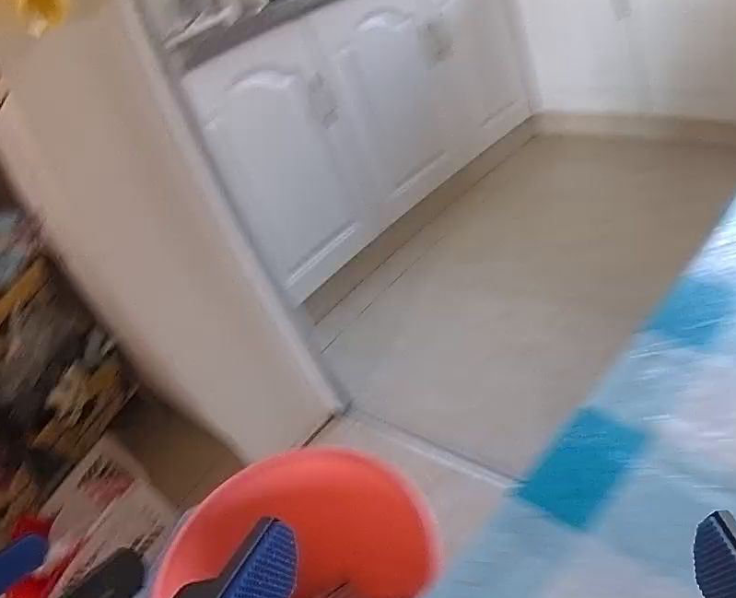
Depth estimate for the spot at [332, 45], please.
133 cm
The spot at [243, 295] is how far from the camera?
101 cm
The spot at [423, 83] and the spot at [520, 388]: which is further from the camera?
The spot at [423, 83]
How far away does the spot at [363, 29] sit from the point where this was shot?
138 cm
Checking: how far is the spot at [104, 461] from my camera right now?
120 cm
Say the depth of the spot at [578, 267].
129 cm
